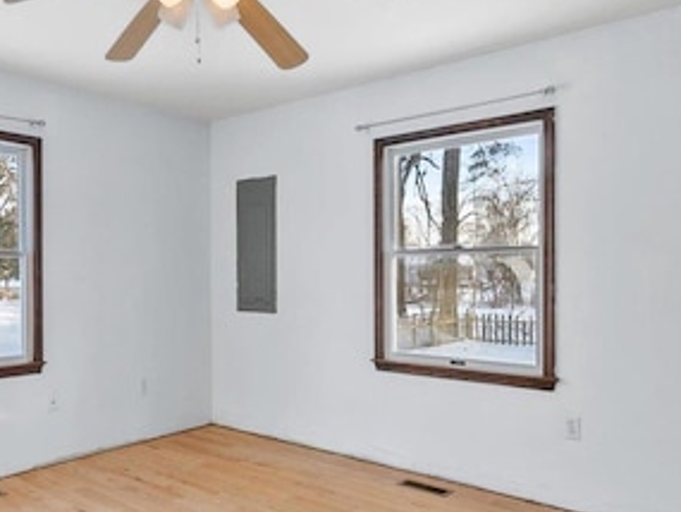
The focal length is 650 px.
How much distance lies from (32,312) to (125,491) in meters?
1.24

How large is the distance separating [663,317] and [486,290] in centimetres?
89

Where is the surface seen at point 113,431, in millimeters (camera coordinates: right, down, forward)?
(-1583, 1219, 4249)

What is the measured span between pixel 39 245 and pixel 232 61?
64.0 inches

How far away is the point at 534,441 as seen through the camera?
3.79 metres

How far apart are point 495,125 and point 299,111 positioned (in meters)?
1.38

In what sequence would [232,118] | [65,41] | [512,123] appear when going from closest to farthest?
1. [65,41]
2. [512,123]
3. [232,118]

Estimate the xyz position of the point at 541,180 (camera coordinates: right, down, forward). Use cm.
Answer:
(101, -40, 382)

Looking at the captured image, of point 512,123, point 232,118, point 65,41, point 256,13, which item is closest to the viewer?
point 256,13

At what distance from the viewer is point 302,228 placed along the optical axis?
4.64 meters

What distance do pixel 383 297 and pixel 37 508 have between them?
2407mm

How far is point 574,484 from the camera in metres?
3.67

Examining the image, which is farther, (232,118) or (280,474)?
(232,118)

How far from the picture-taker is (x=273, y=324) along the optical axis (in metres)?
4.76

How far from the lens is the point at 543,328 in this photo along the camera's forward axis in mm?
3778

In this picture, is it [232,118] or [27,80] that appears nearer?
[27,80]

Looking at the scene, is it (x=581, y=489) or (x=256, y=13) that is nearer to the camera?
(x=256, y=13)

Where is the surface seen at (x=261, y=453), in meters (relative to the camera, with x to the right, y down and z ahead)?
(-0.56, 1.34, 4.36)

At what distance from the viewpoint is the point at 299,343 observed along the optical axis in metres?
4.64

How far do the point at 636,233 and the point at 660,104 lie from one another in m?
0.62

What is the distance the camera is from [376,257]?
4322 mm

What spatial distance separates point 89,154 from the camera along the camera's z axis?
13.5ft

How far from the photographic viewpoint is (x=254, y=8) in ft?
7.09
